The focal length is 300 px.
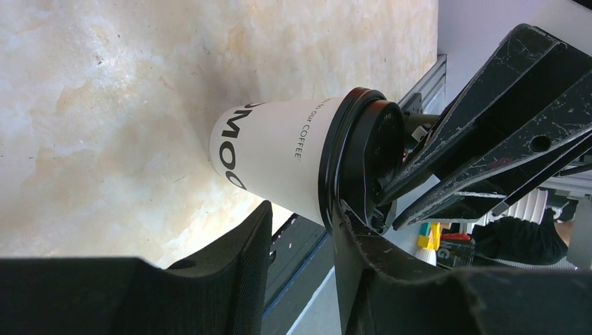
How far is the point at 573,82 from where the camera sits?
0.149 m

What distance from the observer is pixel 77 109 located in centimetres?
15.2

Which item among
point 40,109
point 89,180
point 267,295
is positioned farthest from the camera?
point 267,295

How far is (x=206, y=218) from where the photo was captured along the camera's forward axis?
230mm

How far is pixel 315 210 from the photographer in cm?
15.8

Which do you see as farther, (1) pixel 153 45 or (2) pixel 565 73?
(1) pixel 153 45

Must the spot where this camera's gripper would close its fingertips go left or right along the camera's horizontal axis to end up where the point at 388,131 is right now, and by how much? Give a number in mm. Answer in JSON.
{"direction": "right", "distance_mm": 47}

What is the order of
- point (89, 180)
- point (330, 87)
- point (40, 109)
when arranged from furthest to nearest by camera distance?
point (330, 87), point (89, 180), point (40, 109)

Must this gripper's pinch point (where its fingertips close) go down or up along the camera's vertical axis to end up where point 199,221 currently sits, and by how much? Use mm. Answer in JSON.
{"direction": "down", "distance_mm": 21}

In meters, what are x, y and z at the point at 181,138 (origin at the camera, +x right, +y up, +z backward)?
(-0.080, 0.019, -0.202)

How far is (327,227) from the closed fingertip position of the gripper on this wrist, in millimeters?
20

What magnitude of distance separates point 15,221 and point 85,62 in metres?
0.083

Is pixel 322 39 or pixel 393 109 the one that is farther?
pixel 322 39

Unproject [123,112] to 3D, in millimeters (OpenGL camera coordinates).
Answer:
(-101, 32, -170)

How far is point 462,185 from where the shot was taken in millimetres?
151

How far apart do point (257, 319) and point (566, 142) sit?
0.532 feet

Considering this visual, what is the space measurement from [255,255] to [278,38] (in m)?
0.218

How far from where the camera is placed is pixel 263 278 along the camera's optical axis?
0.112 m

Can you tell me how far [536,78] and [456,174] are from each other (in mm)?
68

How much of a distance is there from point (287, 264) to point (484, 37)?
0.647 m

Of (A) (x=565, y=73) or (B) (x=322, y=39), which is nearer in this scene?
(A) (x=565, y=73)

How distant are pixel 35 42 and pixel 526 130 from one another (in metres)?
0.237

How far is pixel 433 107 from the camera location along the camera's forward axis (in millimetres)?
690

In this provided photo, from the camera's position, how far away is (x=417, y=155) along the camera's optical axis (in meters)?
0.161

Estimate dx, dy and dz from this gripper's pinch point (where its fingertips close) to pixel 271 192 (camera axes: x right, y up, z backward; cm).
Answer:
(-1.7, 0.4, -3.2)

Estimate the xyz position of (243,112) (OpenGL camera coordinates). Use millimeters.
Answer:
(-40, 39, -210)

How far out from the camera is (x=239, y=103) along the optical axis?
0.778 ft
